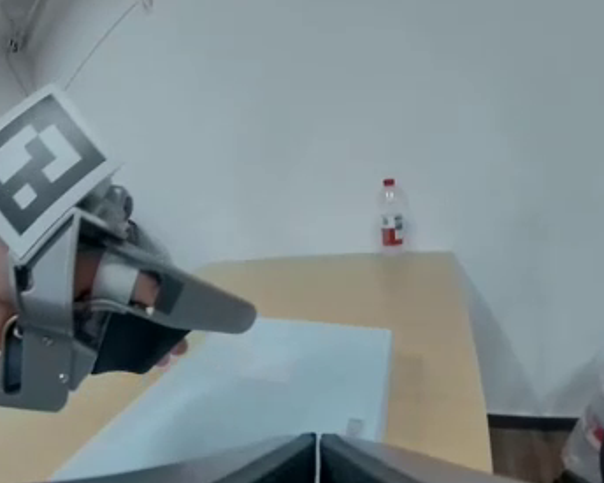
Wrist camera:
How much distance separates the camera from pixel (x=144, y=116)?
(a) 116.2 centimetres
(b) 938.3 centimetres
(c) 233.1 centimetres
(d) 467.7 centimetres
a
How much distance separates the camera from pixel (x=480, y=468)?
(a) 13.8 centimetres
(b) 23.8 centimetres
a
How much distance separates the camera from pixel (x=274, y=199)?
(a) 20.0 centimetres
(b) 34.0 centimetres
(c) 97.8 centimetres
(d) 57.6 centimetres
c
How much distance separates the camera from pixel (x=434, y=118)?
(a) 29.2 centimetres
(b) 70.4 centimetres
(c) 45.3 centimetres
b
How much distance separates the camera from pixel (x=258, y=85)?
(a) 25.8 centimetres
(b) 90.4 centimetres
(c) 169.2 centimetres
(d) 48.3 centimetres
b
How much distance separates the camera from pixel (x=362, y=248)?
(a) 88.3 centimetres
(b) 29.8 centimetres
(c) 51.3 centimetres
a
